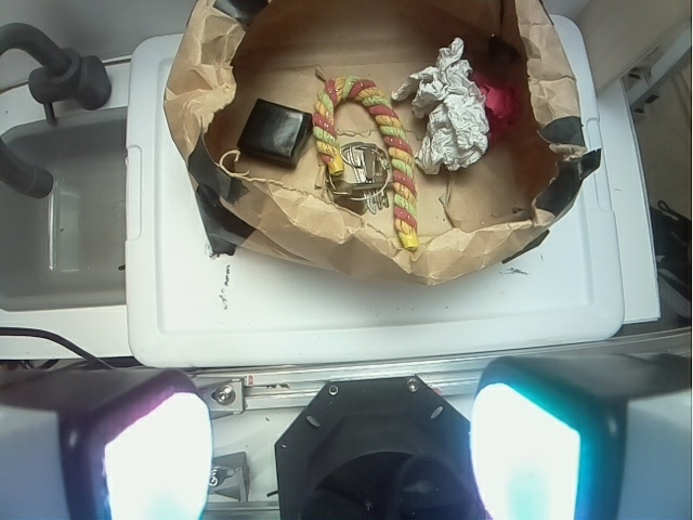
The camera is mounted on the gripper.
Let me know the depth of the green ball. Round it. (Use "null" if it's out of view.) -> null
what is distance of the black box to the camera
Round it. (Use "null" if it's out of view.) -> 28 cm.
